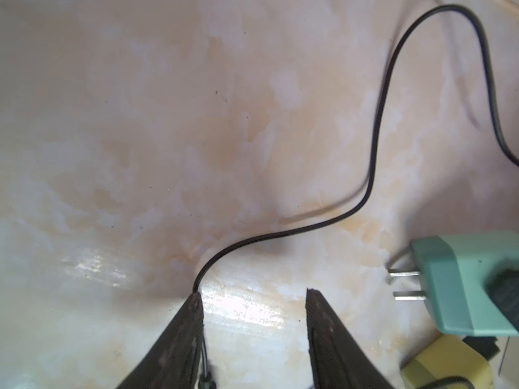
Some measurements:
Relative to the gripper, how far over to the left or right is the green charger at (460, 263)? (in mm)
103 mm right.
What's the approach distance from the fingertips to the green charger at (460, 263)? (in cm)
1.8 cm.
